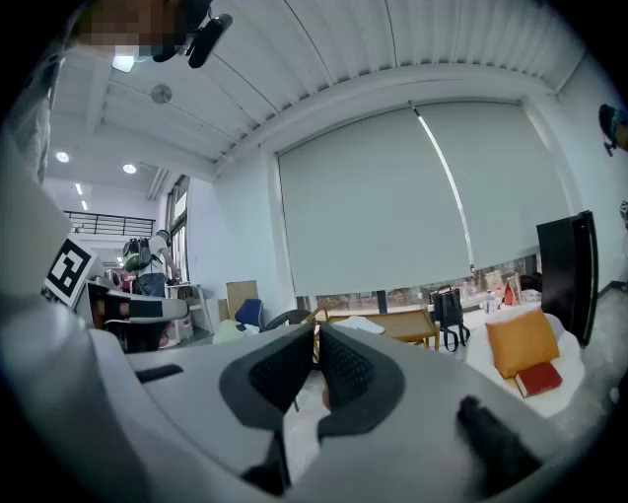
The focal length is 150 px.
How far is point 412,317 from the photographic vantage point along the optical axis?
0.758 meters

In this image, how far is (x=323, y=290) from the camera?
147.9cm

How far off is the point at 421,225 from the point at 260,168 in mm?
1861

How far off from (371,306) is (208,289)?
2.471m

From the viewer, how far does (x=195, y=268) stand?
2.390 m

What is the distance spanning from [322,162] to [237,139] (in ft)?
4.625

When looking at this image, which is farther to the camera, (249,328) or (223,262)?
(223,262)

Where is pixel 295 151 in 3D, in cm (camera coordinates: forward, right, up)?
(167.6, -24.2, 127.0)

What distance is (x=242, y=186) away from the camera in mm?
1799

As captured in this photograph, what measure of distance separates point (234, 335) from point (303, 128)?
231.2cm

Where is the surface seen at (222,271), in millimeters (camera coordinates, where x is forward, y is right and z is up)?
(1958, -1328, -293)

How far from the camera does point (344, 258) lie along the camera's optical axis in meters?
1.393

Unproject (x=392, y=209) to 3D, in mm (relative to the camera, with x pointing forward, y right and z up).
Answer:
(1207, 702, 374)

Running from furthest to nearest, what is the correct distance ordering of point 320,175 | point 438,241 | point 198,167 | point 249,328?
point 198,167 → point 320,175 → point 249,328 → point 438,241

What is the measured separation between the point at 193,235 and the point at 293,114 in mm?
2693

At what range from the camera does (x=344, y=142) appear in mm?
1400

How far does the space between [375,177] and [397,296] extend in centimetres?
122.9

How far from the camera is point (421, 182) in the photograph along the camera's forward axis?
3.573ft

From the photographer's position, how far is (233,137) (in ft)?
5.562

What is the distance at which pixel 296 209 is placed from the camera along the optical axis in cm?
164.0

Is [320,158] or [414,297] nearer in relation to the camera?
[414,297]

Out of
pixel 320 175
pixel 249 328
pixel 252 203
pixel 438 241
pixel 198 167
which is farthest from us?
pixel 198 167

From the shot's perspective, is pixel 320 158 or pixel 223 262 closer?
pixel 320 158
